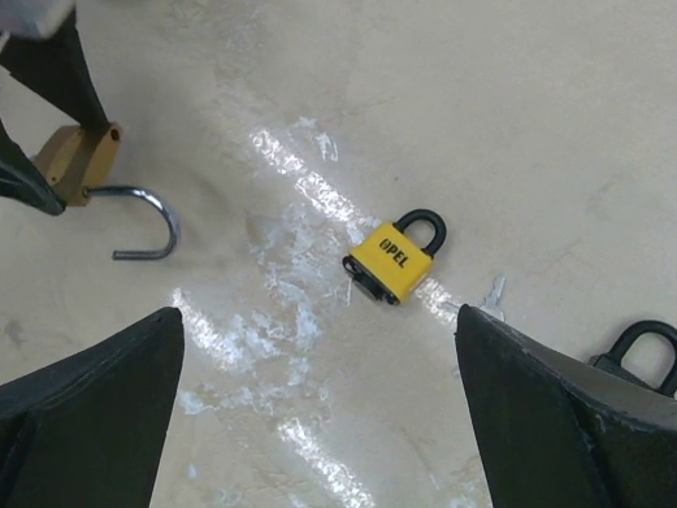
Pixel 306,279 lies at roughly 365 millimetres from the camera.
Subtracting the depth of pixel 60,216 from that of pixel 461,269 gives -55 millimetres.
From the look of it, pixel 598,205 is 343 millimetres from the camera.
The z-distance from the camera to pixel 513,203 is 351 millimetres.
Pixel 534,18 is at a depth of 370 millimetres.
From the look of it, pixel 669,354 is 319 millimetres from the camera.
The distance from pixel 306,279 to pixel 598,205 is 203 millimetres.
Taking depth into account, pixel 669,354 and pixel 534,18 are 246 millimetres apart.
